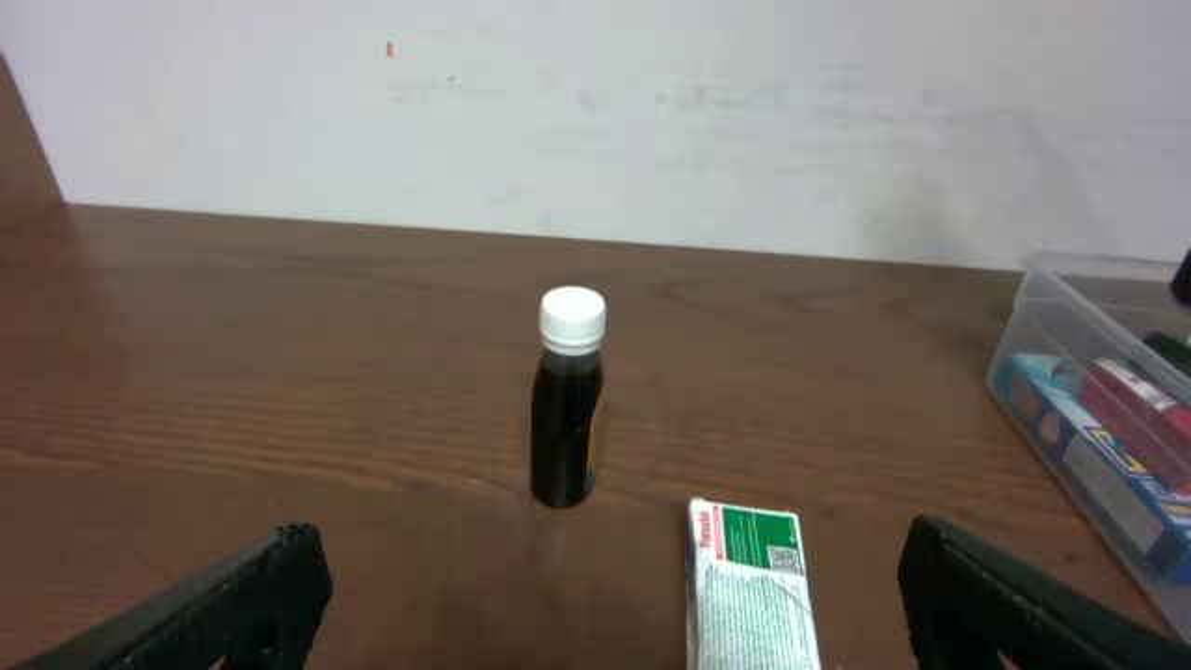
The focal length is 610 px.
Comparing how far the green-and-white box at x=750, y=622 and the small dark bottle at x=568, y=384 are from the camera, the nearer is the green-and-white box.
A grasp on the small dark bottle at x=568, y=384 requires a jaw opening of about 3.2 centimeters.
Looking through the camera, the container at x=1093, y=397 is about 33.6 centimeters away.
